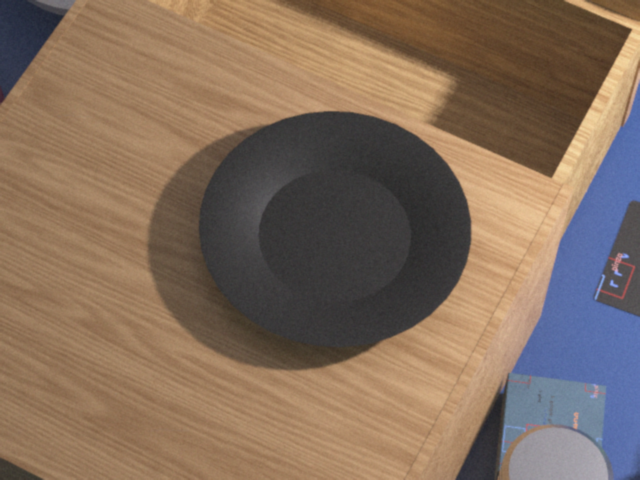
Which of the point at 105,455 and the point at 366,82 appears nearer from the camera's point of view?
the point at 105,455

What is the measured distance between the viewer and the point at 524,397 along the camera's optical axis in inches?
51.87

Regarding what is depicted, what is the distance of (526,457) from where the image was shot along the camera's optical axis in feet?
3.93

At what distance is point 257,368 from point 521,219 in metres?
0.19

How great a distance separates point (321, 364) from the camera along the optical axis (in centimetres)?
117.4

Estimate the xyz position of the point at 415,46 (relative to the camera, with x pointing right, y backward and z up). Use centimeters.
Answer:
(6.9, -147.9, 14.0)

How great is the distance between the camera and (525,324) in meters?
1.32

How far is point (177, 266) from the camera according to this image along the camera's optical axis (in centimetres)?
120.4

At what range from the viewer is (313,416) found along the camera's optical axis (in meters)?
1.16

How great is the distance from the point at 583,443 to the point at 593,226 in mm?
254

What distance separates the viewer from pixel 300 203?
1.22 m

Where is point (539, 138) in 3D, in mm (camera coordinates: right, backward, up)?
(155, -1443, 72)

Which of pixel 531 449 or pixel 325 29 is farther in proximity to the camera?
pixel 325 29

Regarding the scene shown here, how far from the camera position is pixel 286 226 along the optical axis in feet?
3.98

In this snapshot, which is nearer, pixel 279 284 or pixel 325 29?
pixel 279 284

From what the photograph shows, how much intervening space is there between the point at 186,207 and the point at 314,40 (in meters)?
0.29

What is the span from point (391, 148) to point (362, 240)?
2.47 inches

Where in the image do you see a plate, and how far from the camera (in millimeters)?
(335, 228), 1215 millimeters
